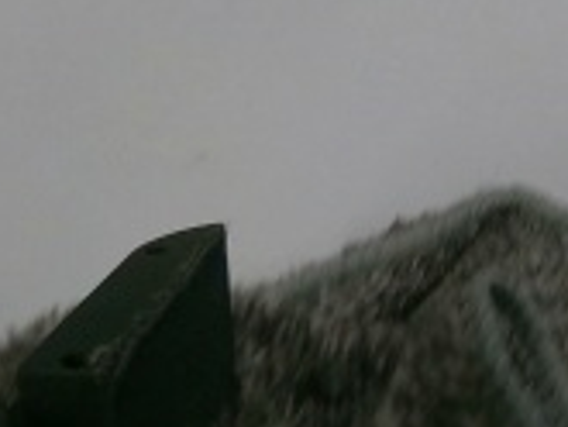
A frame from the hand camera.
Q: In terms of depth, which comes first from the camera: the point at (277, 383) or the point at (104, 401)?
A: The point at (104, 401).
Q: Guess how far the point at (60, 32) is from the lens.
A: ~0.257 m.
Q: From the camera, how far is the point at (497, 253)?
A: ~0.169 m.
Q: What distance separates the point at (249, 356) from the camera?
A: ~0.171 m.
Q: How distant is the point at (249, 356) from the point at (277, 383)?
A: ~0.010 m.
Q: How long would a straight line from the point at (104, 401) to the point at (60, 32) be?
A: ~0.210 m.
Q: From this vantage point, how far off is the point at (414, 187)?
A: ~0.188 m.
